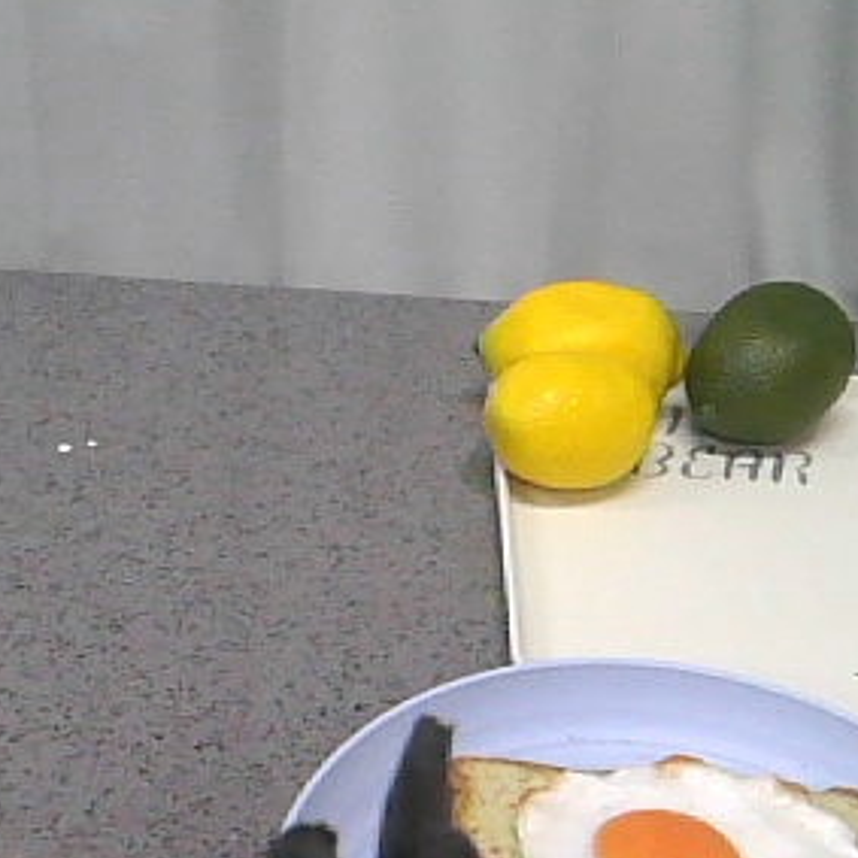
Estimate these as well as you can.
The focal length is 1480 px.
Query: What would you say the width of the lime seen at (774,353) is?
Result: 6.3 centimeters
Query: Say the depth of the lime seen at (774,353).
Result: 63.2 centimeters
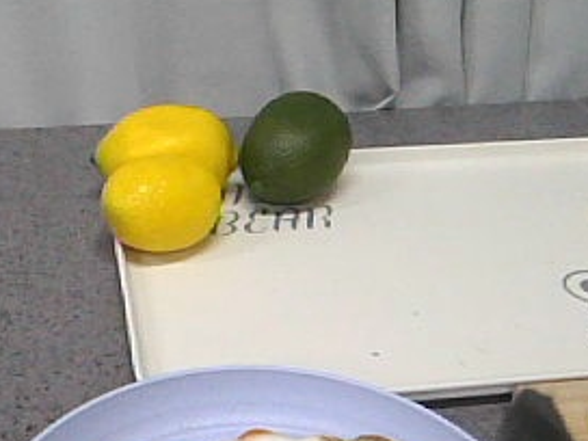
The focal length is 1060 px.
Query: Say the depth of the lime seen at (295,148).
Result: 65.4 centimeters
